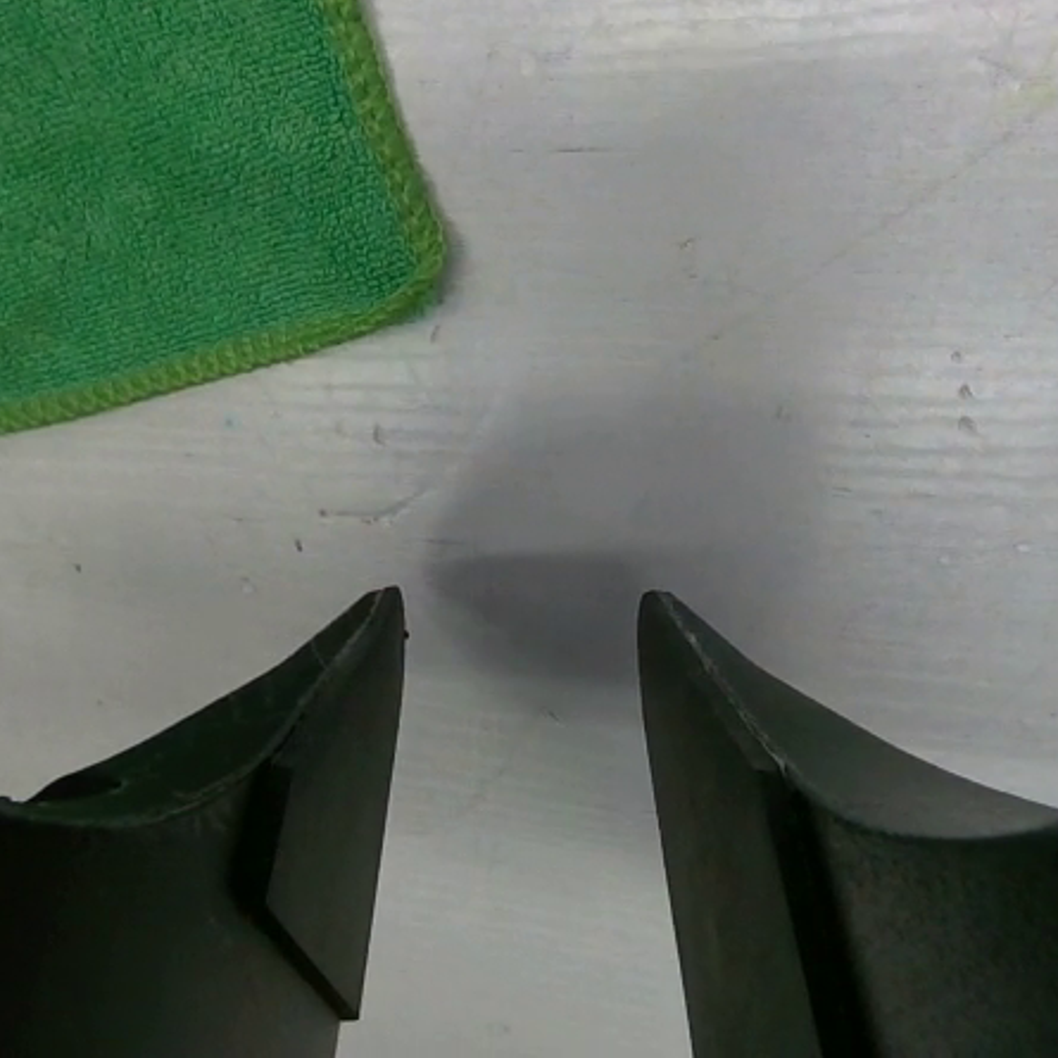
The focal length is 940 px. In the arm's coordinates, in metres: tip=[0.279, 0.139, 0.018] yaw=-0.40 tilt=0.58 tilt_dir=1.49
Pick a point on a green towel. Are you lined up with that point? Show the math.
Green towel: at (84, 165)
Going straight down, the gripper lands at: (530, 592)
Gap right in the picture ≈ -0.069 m
Gap up in the picture ≈ 0.068 m
Picture right, in the arm's axes = (cos(yaw), sin(yaw)) = (cos(-0.40), sin(-0.40)) = (0.921, -0.389)
Picture up, in the arm's axes = (-sin(yaw), cos(yaw)) = (0.389, 0.921)
Move = gap right × picture right + gap up × picture up = -0.069 × (0.921, -0.389) + 0.068 × (0.389, 0.921) = (-0.037, 0.089) m
New position = tip + move = (0.279, 0.139) + (-0.037, 0.089) = (0.242, 0.228) m
Length of the move = √((-0.037)² + 0.089²) = 0.096 m
Lined up (within 0.02 m)? 0.096 ≥ 0.02, so no
